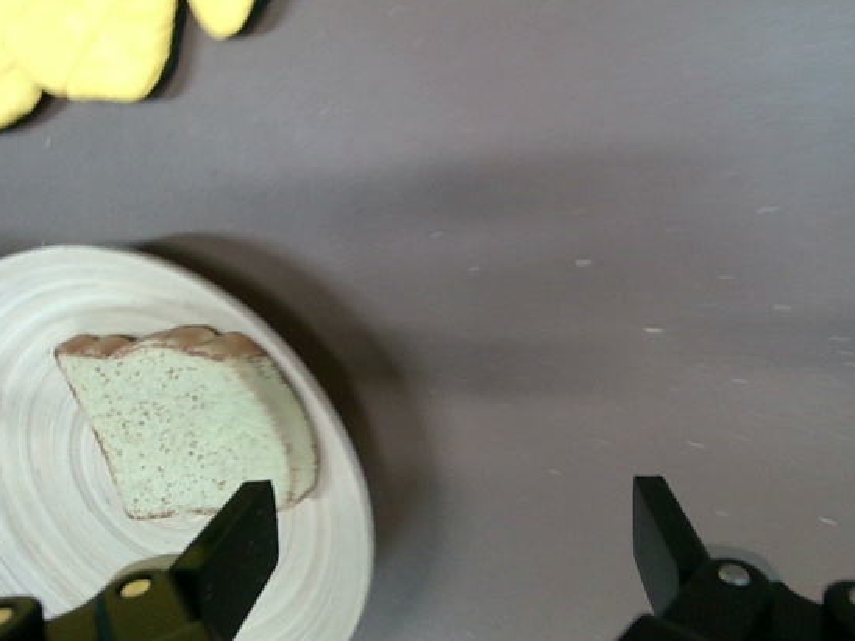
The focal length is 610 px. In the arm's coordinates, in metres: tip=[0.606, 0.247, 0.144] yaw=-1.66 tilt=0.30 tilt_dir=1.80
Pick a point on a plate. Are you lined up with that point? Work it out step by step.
Plate: at (328, 549)
Where the gripper would land: (553, 329)
Error right in the image ≈ -0.121 m
Error up in the image ≈ -0.129 m
Image right, in the arm's axes = (cos(yaw), sin(yaw)) = (cos(-1.66), sin(-1.66)) = (-0.089, -0.996)
Image up, in the arm's axes = (-sin(yaw), cos(yaw)) = (0.996, -0.089)
Move = error right * image right + error up * image up = -0.121 * (-0.089, -0.996) + (-0.129) * (0.996, -0.089) = (-0.118, 0.132) m
New position = tip + move = (0.606, 0.247) + (-0.118, 0.132) = (0.488, 0.379) m
Length of the move = sqrt((-0.118)^2 + 0.132^2) = 0.177 m
Lined up (within 0.02 m)? 0.177 >= 0.02, so no
